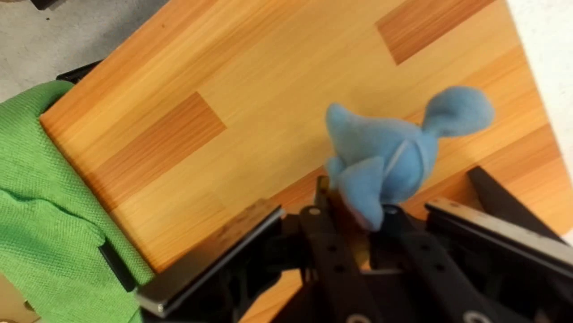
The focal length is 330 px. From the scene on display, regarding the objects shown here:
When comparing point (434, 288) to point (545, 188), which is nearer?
point (434, 288)

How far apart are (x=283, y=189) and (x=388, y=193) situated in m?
0.107

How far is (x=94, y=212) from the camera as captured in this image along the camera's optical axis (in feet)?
0.753

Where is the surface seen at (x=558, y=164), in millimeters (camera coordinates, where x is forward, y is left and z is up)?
(220, -182, -1)

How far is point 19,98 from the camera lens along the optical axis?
0.227m

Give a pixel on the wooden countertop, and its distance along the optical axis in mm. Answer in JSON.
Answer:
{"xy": [268, 116], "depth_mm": 208}

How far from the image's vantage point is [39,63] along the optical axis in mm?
757

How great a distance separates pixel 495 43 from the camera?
7.38 inches

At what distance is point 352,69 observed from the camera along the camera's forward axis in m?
0.195

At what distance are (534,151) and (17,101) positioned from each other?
0.348 meters

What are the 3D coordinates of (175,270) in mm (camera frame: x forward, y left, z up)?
(93, 32, -30)

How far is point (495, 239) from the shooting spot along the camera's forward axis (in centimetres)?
10.8

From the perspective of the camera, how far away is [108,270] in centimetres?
25.6

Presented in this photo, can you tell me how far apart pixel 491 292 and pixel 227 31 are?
0.172 meters

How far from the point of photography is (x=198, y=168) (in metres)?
0.225

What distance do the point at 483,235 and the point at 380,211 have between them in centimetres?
3.4

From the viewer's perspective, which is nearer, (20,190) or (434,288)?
(434,288)

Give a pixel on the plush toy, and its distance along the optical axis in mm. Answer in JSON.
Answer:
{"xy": [380, 143], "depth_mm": 136}

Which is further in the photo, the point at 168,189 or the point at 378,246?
the point at 168,189
